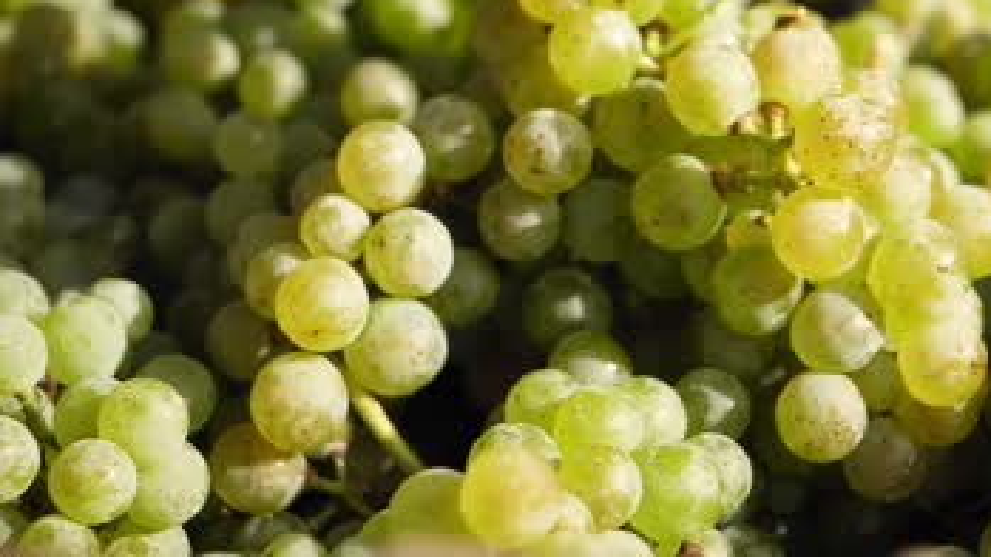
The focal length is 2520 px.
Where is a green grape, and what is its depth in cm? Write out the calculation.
Location: (850, 137)
Edge pixels: (805, 171), (901, 100)
Span in the image = √((901 - 805)² + (171 - 100)²) = 119 px
True span ≈ 1.6 cm
Depth = focal length × true span / span in the image = 2520 × 1.6 / 119 = 33.9 cm
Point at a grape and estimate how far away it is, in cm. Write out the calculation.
Location: (398, 348)
Edge pixels: (362, 385), (433, 314)
Span in the image = √((433 - 362)² + (385 - 314)²) = 100 px
True span ≈ 1.3 cm
Depth = focal length × true span / span in the image = 2520 × 1.3 / 100 = 32.8 cm
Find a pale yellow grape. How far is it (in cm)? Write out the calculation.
Location: (819, 234)
Edge pixels: (773, 220), (861, 248)
Span in the image = √((861 - 773)² + (248 - 220)²) = 92 px
True span ≈ 1.2 cm
Depth = focal length × true span / span in the image = 2520 × 1.2 / 92 = 32.9 cm
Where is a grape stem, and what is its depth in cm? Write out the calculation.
Location: (384, 430)
Edge pixels: (353, 387), (418, 470)
Span in the image = √((418 - 353)² + (470 - 387)²) = 105 px
True span ≈ 1.4 cm
Depth = focal length × true span / span in the image = 2520 × 1.4 / 105 = 33.6 cm
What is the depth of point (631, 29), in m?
0.353
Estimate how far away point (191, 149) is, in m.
0.413
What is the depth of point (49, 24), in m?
0.441
